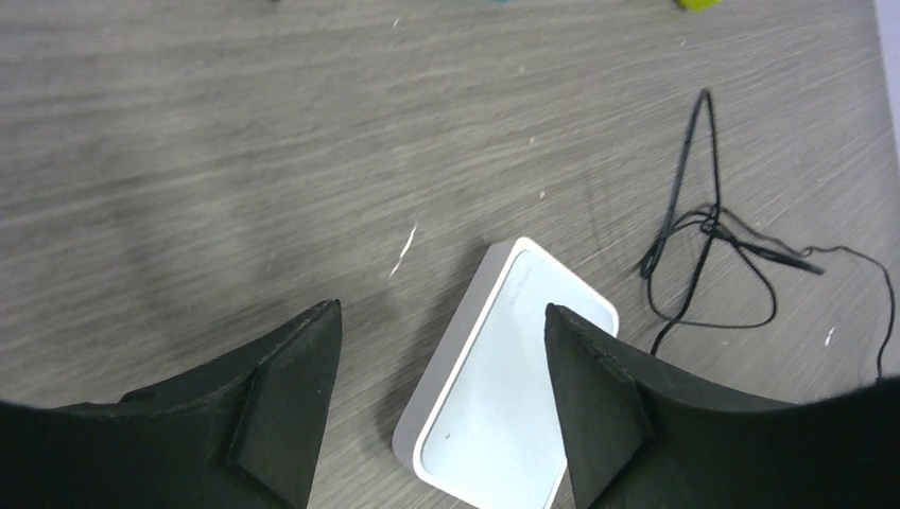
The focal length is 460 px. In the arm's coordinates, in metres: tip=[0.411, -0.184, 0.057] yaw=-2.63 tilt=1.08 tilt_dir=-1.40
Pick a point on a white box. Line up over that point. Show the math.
White box: pixel (477, 434)
Spot straight below the gripper: (389, 311)
Offset right in the image ≈ 0.026 m
Offset up in the image ≈ -0.046 m
Image right, in the arm's axes = (cos(yaw), sin(yaw)) = (cos(-2.63), sin(-2.63)) = (-0.872, -0.490)
Image up, in the arm's axes = (-sin(yaw), cos(yaw)) = (0.490, -0.872)
Move = offset right × image right + offset up × image up = 0.026 × (-0.872, -0.490) + (-0.046) × (0.490, -0.872) = (-0.045, 0.027) m
New position = tip + move = (0.411, -0.184) + (-0.045, 0.027) = (0.366, -0.157) m
Length of the move = √((-0.045)² + 0.027²) = 0.052 m
Lined up already (within 0.02 m)? 0.052 ≥ 0.02, so no
